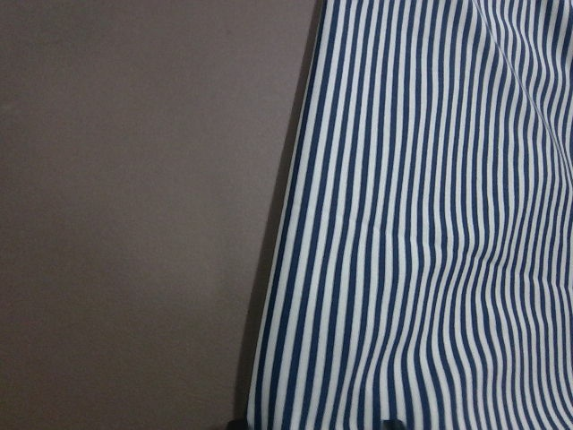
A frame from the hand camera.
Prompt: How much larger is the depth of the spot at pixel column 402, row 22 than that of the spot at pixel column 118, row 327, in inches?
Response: 2.8

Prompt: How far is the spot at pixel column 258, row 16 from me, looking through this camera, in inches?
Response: 7.5

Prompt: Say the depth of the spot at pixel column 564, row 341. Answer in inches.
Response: 8.6

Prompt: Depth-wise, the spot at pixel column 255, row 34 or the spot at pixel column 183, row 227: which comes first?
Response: spot at pixel column 183, row 227

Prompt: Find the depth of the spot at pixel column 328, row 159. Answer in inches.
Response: 7.3

